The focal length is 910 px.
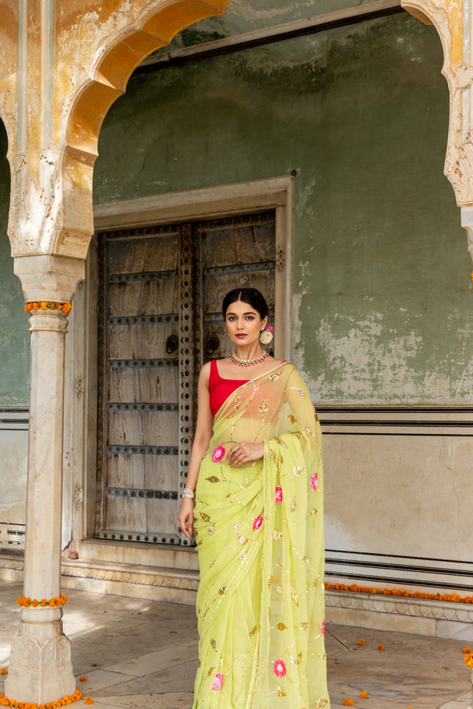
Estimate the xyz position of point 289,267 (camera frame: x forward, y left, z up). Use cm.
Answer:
(595, -35, 57)

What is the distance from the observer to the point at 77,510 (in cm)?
684

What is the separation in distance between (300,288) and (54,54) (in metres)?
2.28

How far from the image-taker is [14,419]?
23.8ft

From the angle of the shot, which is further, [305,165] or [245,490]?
[305,165]

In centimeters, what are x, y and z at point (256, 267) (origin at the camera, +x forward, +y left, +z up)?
(638, -14, 61)

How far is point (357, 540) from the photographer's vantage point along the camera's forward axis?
5532mm

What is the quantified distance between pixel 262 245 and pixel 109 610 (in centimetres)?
268

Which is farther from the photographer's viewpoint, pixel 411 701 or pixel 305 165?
pixel 305 165

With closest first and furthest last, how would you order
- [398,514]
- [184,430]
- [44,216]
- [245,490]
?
[245,490] → [44,216] → [398,514] → [184,430]

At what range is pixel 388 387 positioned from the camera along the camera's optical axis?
548cm

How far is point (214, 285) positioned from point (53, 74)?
261cm

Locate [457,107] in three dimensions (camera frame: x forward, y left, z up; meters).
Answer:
(3.16, -0.77, 0.86)

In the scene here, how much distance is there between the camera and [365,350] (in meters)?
5.58

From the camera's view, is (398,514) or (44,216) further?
(398,514)

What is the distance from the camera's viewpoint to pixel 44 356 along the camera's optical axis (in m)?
4.25

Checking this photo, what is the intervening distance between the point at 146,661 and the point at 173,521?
2082mm

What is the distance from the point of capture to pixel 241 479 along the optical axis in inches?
138

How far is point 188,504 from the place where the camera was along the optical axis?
3.71m

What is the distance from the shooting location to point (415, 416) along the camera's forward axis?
5.36 m

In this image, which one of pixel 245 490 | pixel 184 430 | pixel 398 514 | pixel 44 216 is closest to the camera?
pixel 245 490

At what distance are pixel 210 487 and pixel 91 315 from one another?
3.74 meters

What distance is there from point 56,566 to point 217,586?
3.47ft
